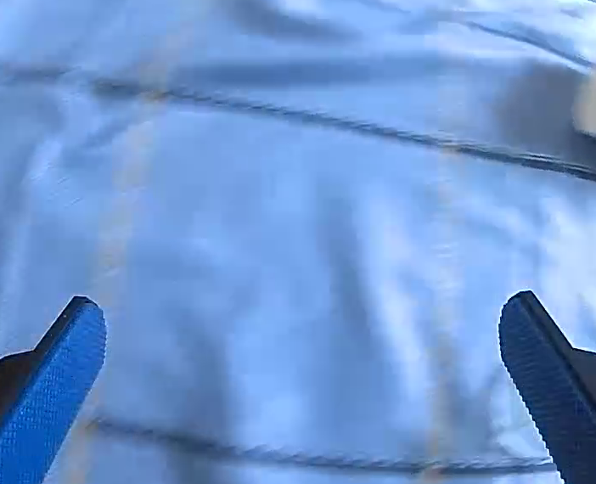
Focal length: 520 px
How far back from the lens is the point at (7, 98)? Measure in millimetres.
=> The camera is 239 millimetres from the point at (7, 98).
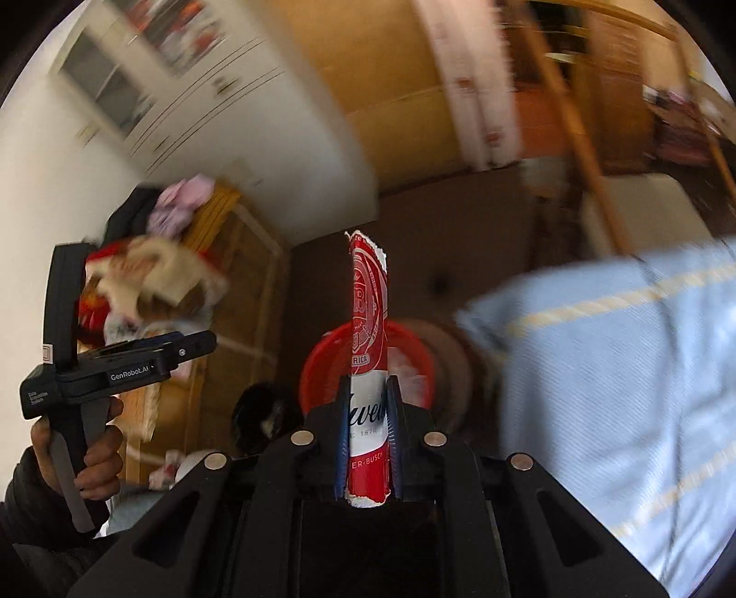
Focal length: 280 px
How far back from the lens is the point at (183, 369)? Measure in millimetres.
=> The camera is 734 millimetres from the point at (183, 369).
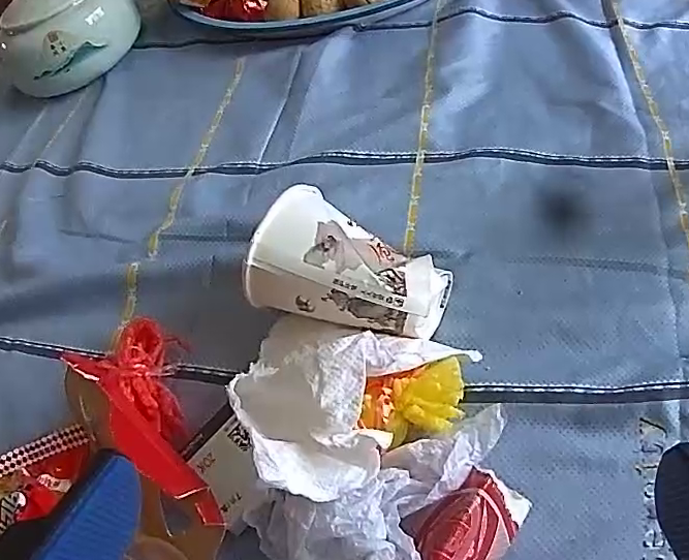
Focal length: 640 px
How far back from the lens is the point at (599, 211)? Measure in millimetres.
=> The camera is 335 millimetres from the point at (599, 211).
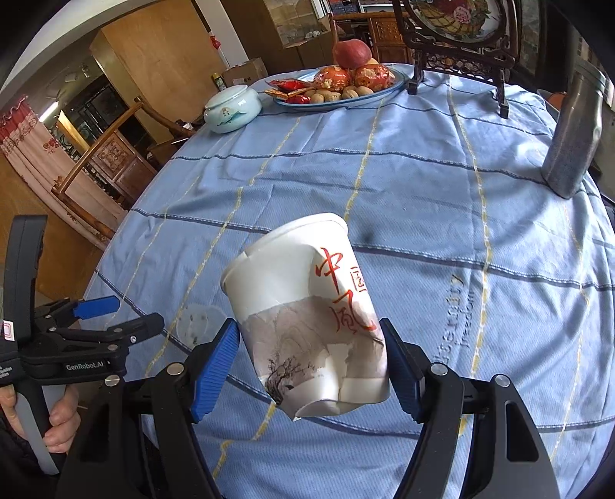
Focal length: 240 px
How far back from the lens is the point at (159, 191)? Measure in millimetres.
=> The camera is 425 millimetres from the point at (159, 191).
